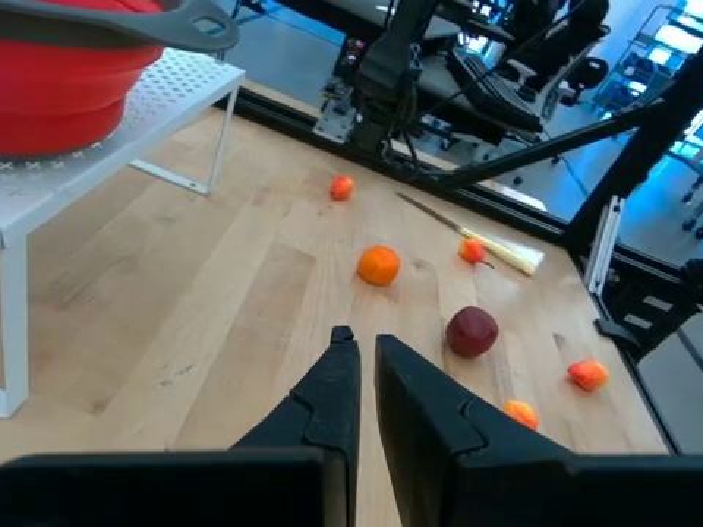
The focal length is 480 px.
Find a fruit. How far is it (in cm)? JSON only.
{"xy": [380, 262], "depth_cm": 48.3}
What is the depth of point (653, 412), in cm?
48.3
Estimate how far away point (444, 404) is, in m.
0.071
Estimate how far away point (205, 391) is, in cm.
32.2
